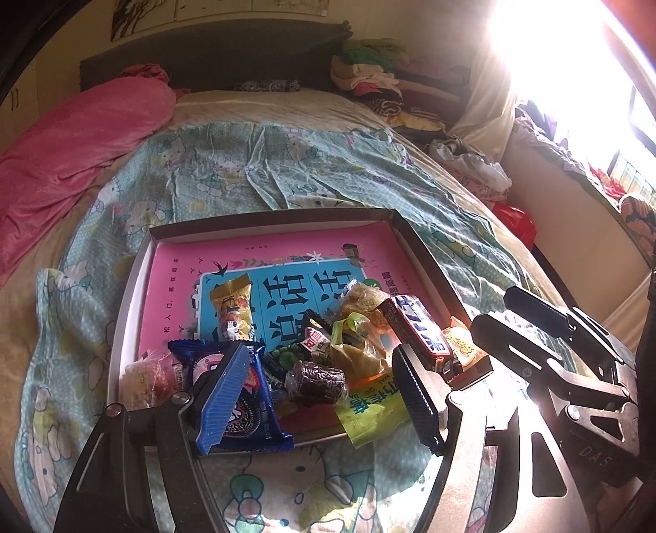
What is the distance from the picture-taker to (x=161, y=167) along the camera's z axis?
392mm

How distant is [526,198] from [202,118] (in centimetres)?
178.0

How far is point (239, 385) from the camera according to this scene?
99 millimetres

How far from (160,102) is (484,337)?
40.30 inches

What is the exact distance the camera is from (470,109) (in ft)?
3.878

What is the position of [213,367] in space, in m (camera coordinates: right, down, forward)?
(-0.062, 0.049, 0.129)

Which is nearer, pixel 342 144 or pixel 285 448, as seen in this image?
pixel 285 448

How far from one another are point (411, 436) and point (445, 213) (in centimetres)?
36.0

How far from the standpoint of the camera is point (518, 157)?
114.6 cm

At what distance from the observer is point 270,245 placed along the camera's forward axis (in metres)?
0.276

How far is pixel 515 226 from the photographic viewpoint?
3.559ft

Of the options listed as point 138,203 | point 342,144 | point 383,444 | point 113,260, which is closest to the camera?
point 383,444

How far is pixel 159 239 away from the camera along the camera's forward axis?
245 mm

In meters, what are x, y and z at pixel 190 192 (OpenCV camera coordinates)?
(-0.204, -0.136, 0.334)

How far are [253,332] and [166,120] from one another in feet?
3.032

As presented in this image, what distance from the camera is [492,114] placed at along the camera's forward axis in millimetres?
1079

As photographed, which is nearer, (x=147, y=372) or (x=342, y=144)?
(x=147, y=372)
